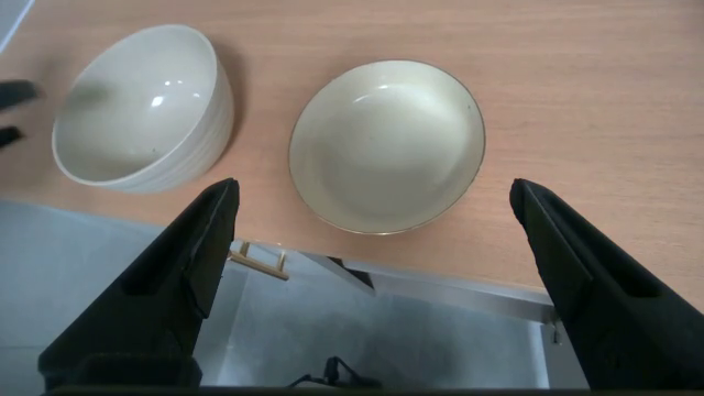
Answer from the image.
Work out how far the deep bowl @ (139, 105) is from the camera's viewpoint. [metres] 0.361
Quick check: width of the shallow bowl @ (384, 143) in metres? 0.161
